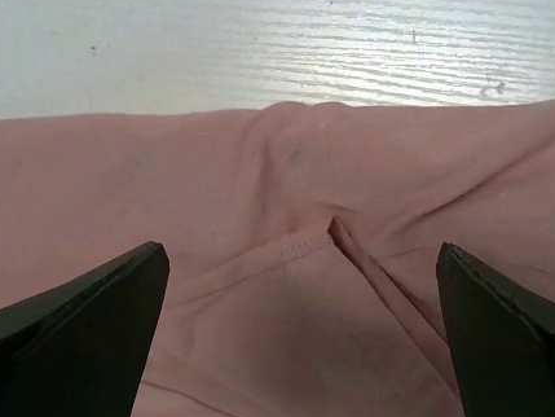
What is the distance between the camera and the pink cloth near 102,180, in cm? 25.2 cm
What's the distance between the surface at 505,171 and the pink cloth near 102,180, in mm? 184 mm
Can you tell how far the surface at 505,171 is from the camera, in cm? 19.6 cm
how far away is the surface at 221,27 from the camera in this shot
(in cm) 22.8 cm
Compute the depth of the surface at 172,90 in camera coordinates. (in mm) 238 mm
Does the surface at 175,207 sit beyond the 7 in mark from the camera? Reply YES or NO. YES
